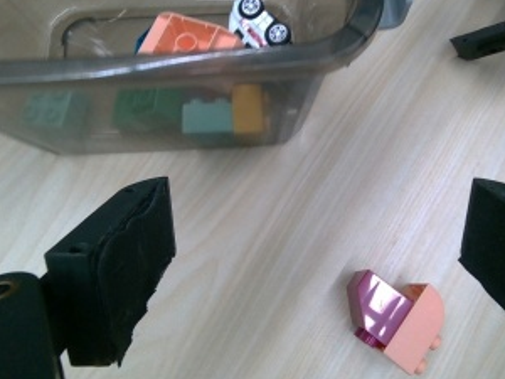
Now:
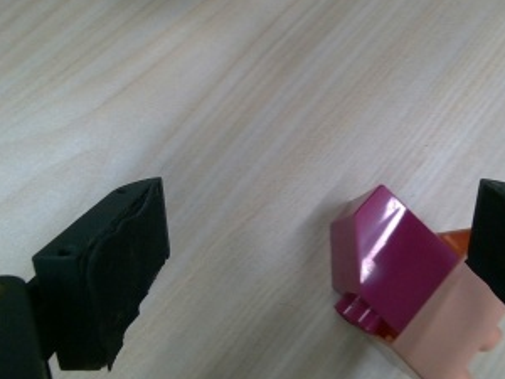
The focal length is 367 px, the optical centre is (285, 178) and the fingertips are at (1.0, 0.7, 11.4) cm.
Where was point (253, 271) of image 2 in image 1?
[307, 318]
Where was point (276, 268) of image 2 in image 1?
[320, 315]
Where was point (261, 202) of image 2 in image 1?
[306, 278]
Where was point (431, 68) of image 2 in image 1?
[395, 181]
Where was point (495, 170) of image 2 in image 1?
[441, 241]
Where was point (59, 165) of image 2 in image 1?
[194, 272]
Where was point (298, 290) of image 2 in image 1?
[334, 327]
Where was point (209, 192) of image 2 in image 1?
[276, 277]
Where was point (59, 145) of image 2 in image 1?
[192, 261]
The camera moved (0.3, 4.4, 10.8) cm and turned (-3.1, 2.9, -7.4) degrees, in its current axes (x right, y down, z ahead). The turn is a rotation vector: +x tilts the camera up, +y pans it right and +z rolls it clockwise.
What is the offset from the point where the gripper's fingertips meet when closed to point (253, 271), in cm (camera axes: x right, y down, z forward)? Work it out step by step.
Match in image 1: (307, 318)
Lens distortion: small
Without the rotation = (307, 318) rotated by (3.1, -2.9, 7.4) degrees = (272, 296)
Parallax in y = 296 - 271 = 25 px
Pixels from centre = 296 - 178 = 118 px
Depth = (focal length × move down - pixels from centre × move ahead) / parallax = (367 × 4.4 - 118 × 10.8) / 25 = (1614.8 - 1274.4) / 25 = 340.4 / 25 = 13.6 cm
Right of the camera = (x - centre x) × depth / focal length = (253 - 285) × 13.6 / 367 = -1.2 cm
Down from the camera = (y - centre y) × depth / focal length = (271 - 178) × 13.6 / 367 = 3.4 cm
Offset = (right, down, depth) - fingertips = (-1.2, 3.4, 13.6) - (1.0, 0.7, 11.4) = (-2.2, 2.7, 2.2) cm
Would closing now pinch that exact spot? no
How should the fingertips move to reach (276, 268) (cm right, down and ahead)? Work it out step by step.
Match in image 1: (320, 315)
Lens distortion: small
Without the rotation = (320, 315) rotated by (3.1, -2.9, 7.4) degrees = (285, 295)
Parallax in y = 295 - 268 = 27 px
Pixels from centre = 295 - 178 = 117 px
Depth = (focal length × move down - pixels from centre × move ahead) / parallax = (367 × 4.4 - 117 × 10.8) / 27 = (1614.8 - 1263.6) / 27 = 351.2 / 27 = 13.0 cm
Right of the camera = (x - centre x) × depth / focal length = (276 - 285) × 13.0 / 367 = -0.3 cm
Down from the camera = (y - centre y) × depth / focal length = (268 - 178) × 13.0 / 367 = 3.2 cm
Offset = (right, down, depth) - fingertips = (-0.3, 3.2, 13.0) - (1.0, 0.7, 11.4) = (-1.3, 2.5, 1.6) cm
Would closing now pinch that exact spot? no
